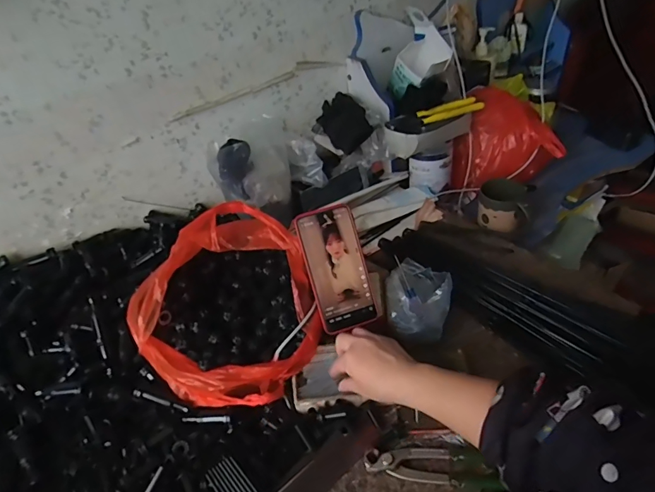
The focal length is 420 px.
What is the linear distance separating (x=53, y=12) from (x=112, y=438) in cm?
54.8

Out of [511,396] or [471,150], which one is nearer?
[511,396]

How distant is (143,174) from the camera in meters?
0.751

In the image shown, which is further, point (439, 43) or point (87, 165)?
point (439, 43)

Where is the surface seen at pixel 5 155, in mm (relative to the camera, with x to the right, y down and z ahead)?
(-455, -129, 629)

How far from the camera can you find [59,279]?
65.7 cm

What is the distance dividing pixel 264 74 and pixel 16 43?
0.369 metres

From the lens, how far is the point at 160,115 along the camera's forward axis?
28.53 inches

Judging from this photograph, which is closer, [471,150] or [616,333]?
[616,333]

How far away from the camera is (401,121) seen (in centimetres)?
83.6

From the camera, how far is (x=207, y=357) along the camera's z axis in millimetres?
516

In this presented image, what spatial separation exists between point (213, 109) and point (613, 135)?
0.976 metres

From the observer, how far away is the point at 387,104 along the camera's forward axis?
85.9cm

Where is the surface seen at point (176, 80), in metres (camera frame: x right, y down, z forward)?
(-0.248, -0.274, 0.716)

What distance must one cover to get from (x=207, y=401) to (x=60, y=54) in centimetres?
51.3

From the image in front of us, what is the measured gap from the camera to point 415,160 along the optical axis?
880 mm

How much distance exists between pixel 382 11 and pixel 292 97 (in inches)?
10.78

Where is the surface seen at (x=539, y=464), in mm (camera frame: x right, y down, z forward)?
(170, 175, 328)

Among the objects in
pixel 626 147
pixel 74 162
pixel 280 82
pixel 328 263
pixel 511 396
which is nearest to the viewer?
pixel 511 396

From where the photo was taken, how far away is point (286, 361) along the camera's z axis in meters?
0.529

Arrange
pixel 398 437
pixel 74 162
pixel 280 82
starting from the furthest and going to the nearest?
pixel 280 82 → pixel 74 162 → pixel 398 437

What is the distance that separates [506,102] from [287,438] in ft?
2.486

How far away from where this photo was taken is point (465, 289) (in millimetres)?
632
